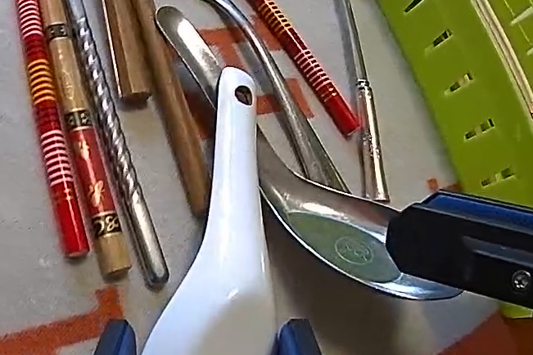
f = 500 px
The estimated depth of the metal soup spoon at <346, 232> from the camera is 14.7cm.
